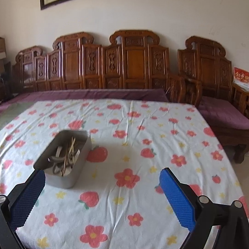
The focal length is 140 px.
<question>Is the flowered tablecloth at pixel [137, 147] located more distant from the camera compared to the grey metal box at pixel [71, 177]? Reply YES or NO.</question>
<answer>YES.</answer>
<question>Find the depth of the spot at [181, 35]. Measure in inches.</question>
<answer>47.8 in.</answer>
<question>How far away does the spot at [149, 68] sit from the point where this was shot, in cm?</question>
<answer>135.6 cm.</answer>
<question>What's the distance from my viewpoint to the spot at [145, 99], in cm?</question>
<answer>116.7 cm.</answer>
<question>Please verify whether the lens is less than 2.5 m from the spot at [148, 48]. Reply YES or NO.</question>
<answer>YES.</answer>
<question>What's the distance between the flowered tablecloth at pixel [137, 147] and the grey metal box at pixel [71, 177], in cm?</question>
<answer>24.8 cm.</answer>
